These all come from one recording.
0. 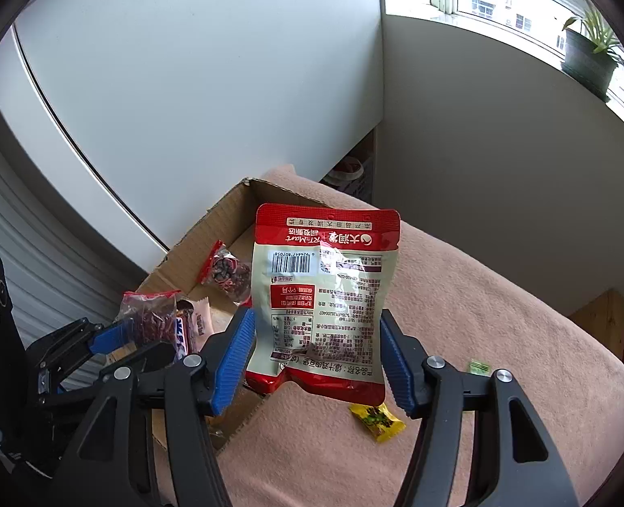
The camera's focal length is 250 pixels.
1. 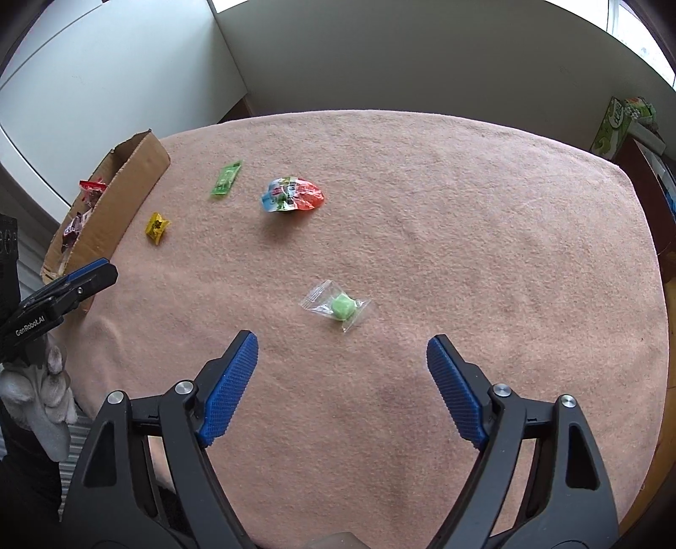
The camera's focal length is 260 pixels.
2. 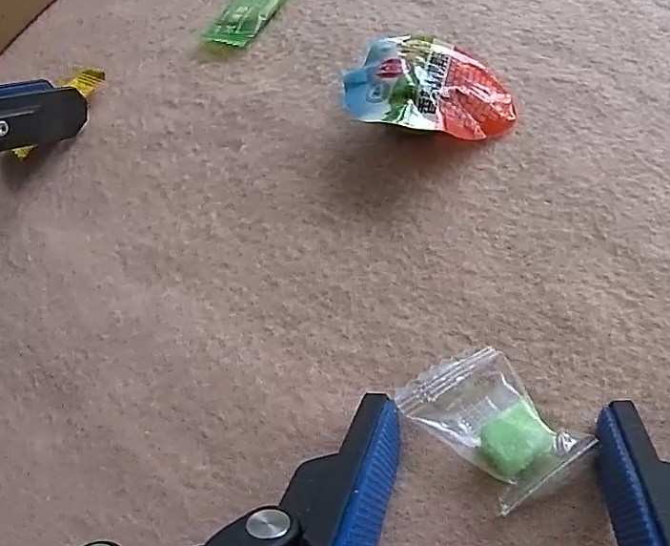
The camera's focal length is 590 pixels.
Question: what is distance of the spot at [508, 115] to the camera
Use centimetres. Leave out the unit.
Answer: 15.6

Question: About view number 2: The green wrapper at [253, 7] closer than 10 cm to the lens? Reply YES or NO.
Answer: NO

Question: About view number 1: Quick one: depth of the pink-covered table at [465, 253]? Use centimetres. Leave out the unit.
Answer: 16.0

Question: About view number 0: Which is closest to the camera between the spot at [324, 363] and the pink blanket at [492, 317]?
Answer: spot at [324, 363]

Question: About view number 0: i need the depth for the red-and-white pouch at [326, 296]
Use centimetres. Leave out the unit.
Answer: 11.3

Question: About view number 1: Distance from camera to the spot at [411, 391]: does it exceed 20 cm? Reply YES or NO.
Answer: NO

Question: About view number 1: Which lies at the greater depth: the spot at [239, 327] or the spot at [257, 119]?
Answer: spot at [257, 119]

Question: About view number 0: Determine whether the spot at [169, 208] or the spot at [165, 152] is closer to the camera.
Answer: spot at [165, 152]

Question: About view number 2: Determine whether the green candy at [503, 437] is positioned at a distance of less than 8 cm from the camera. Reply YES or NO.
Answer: NO

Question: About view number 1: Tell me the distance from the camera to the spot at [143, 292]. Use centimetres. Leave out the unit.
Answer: 19.8

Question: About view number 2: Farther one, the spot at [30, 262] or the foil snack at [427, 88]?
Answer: spot at [30, 262]

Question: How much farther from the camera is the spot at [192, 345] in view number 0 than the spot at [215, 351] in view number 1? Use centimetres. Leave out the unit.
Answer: 2.5

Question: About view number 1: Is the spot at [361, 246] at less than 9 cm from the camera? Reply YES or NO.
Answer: NO

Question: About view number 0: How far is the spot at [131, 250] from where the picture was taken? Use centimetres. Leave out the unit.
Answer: 23.3

